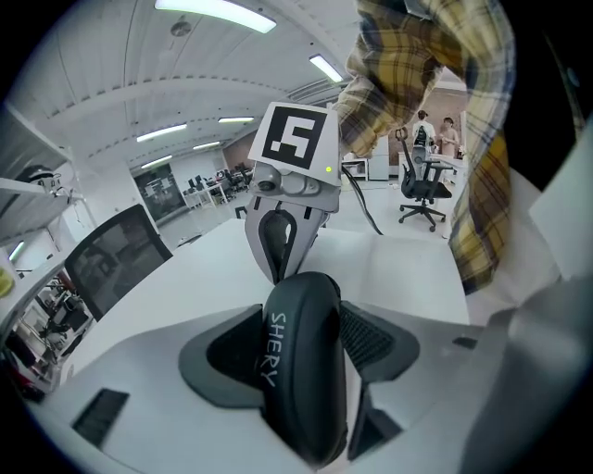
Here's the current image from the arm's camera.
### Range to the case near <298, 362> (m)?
Roughly 0.074 m

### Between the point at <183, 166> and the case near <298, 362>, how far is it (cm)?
Roughly 742.6 cm

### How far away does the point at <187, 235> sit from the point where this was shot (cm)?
Roughly 290.6 cm

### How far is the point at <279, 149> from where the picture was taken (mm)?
Roughly 117 mm

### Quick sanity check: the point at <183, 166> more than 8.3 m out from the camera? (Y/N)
N

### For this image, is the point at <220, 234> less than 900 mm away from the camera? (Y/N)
Y

